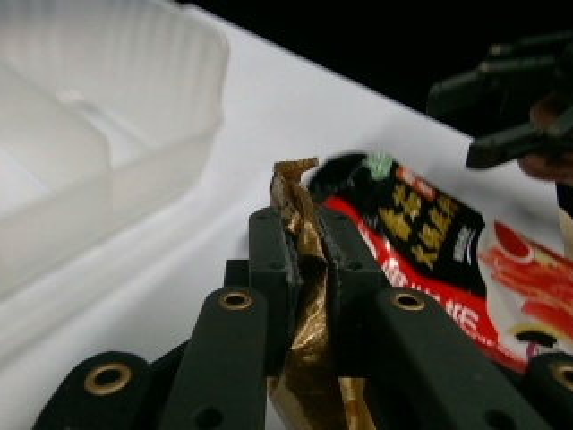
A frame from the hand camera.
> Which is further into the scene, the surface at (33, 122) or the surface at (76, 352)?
surface at (33, 122)
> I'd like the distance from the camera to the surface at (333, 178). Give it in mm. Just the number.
276
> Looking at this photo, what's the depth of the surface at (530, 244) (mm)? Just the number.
273
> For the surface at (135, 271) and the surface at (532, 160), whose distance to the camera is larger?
surface at (532, 160)
